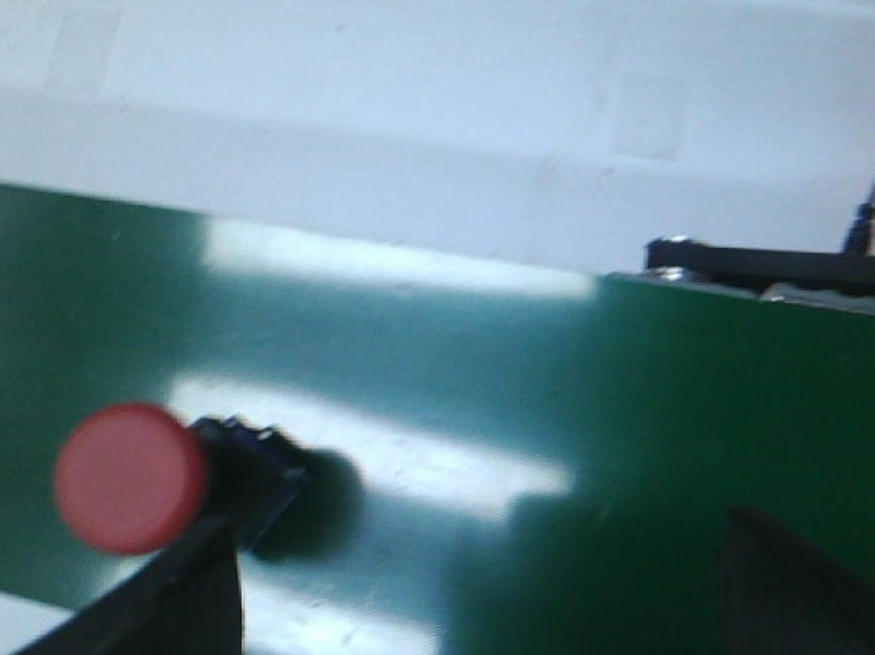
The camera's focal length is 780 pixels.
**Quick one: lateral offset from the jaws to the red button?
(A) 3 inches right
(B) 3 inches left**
(B) 3 inches left

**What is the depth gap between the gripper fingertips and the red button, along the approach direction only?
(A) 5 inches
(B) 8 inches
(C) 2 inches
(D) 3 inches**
(C) 2 inches

